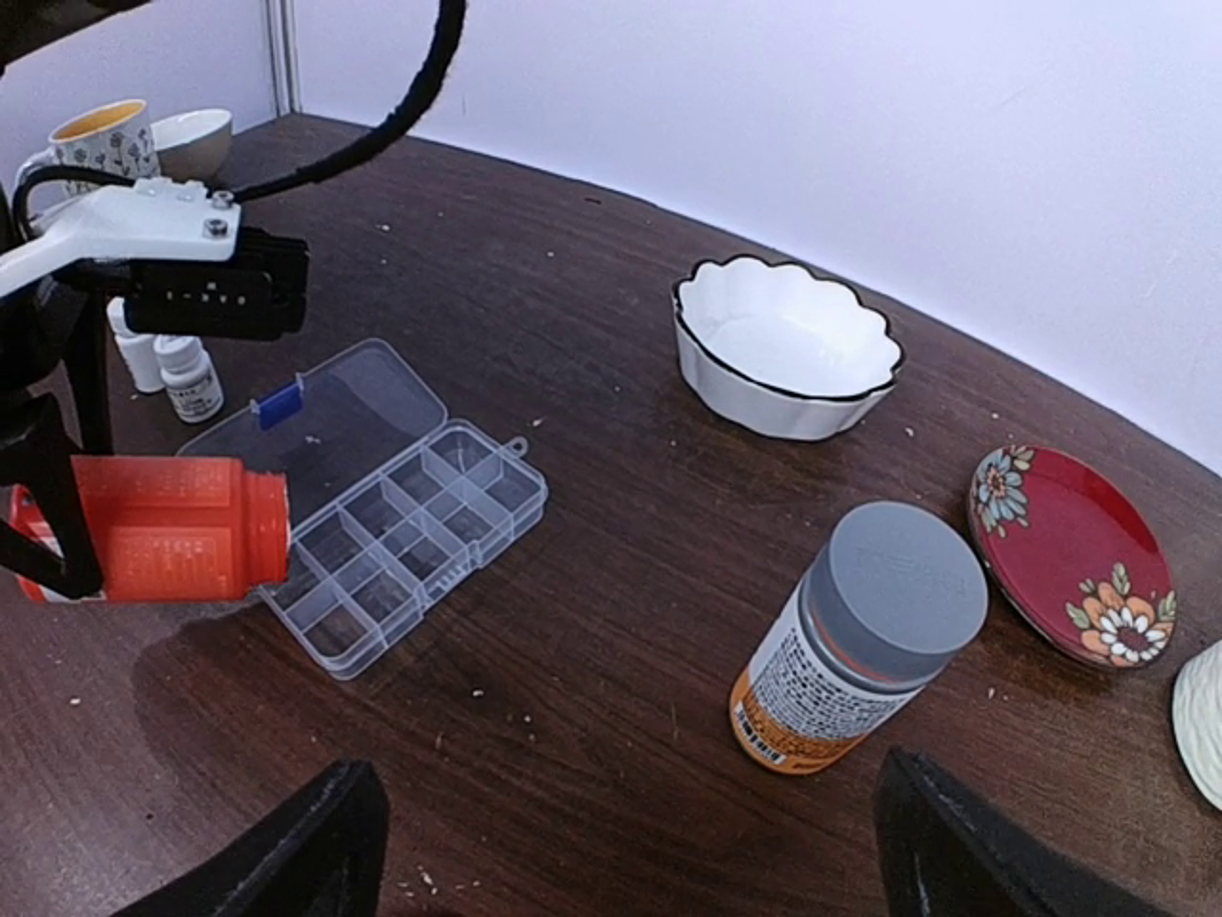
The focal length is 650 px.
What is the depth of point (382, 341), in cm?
37.4
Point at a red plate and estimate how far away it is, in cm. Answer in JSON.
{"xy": [1066, 545], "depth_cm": 31.7}
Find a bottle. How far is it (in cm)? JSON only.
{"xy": [184, 530], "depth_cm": 18.1}
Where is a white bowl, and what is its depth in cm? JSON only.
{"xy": [783, 352], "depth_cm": 40.0}
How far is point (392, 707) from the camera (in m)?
0.225
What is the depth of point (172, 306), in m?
0.141
